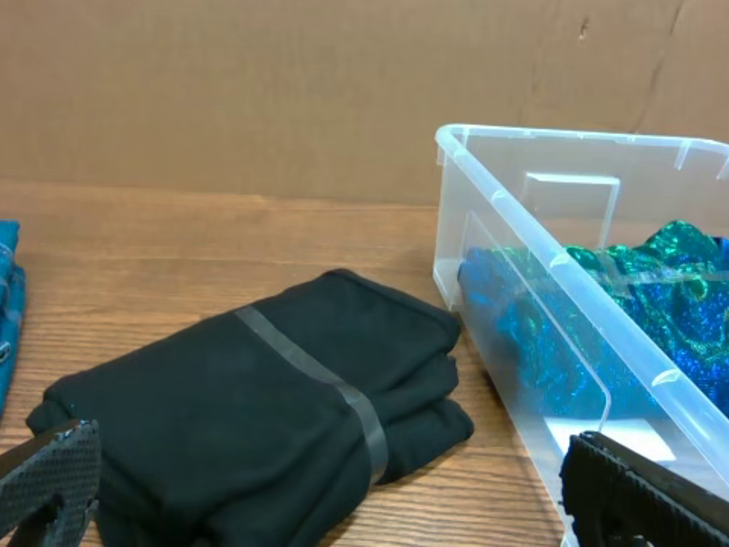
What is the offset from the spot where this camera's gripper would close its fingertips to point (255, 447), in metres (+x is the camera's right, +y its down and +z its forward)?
(-0.045, 0.049, 0.137)

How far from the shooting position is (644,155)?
46.4 cm

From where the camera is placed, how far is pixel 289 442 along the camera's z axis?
23.9cm

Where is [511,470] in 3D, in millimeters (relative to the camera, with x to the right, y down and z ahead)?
(87, 117, 297)

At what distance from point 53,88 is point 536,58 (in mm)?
540

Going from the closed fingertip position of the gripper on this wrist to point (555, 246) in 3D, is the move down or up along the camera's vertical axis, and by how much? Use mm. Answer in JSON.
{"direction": "up", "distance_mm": 47}

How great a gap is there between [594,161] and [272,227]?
32.3 centimetres

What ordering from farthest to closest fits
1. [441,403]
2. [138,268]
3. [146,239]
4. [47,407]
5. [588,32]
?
[588,32] > [146,239] > [138,268] > [441,403] > [47,407]

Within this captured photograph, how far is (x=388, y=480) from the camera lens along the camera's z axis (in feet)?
0.902

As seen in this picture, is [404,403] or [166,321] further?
[166,321]

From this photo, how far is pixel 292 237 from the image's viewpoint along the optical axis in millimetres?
520

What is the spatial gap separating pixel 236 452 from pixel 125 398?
0.067 m

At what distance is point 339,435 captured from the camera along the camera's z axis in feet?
0.823

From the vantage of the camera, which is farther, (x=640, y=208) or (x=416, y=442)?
(x=640, y=208)

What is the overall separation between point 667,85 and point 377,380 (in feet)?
1.737

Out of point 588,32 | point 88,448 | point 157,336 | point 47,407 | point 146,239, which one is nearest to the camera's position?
point 88,448

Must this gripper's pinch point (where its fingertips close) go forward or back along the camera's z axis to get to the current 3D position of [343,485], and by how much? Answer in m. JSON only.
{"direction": "forward", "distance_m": 0.146}

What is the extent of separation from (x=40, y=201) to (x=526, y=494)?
0.565 meters

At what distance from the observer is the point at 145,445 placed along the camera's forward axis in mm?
219

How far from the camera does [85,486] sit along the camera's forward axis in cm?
8.7

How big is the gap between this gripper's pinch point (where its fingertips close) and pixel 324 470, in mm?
152

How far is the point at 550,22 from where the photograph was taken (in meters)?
0.540

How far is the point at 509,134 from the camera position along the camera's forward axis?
1.431 ft

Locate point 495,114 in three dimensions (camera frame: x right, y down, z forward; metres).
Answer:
(0.152, -0.185, 0.583)

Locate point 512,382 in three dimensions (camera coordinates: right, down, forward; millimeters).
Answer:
(96, 71, 327)

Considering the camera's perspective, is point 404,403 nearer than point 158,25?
Yes

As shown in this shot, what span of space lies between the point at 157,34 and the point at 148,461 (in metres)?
0.468
